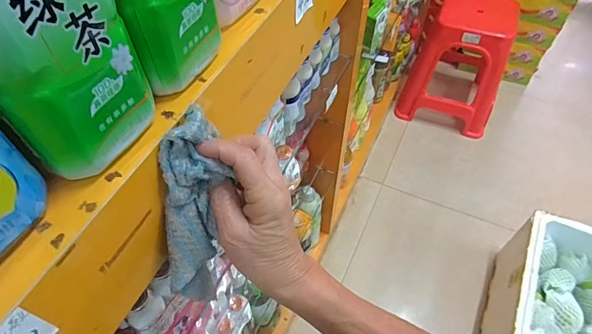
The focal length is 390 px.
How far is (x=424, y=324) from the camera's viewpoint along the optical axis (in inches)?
52.37

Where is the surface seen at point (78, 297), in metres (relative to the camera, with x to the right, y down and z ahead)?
(-0.158, 0.095, 0.275)

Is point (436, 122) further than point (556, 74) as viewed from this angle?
No

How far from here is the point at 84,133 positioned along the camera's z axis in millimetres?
240

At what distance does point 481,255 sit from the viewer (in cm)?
144.9

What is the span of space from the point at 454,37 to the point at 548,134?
67.2 centimetres

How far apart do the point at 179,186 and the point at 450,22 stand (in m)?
1.575

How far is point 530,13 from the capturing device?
5.731ft

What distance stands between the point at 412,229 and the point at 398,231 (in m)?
0.054

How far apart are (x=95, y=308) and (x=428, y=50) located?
1725 millimetres

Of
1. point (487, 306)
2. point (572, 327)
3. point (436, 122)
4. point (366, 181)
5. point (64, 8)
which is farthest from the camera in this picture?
point (436, 122)

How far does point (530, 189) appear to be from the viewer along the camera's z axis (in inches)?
64.74

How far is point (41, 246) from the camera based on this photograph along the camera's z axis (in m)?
0.234

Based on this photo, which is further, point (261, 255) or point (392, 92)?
point (392, 92)

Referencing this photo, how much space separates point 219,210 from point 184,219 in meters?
0.036

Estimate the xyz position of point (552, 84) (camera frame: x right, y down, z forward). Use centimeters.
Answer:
(126.0, -40.3, 196.9)

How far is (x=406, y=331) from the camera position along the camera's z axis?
0.313 m

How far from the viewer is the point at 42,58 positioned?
198 mm

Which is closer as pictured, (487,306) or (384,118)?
(487,306)

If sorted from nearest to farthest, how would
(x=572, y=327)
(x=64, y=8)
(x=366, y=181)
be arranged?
(x=64, y=8) → (x=572, y=327) → (x=366, y=181)

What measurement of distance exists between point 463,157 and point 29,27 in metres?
1.757

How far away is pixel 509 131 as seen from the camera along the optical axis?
1.809 m

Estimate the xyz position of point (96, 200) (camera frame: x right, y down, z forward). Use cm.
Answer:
(-13.4, 2.3, 25.7)
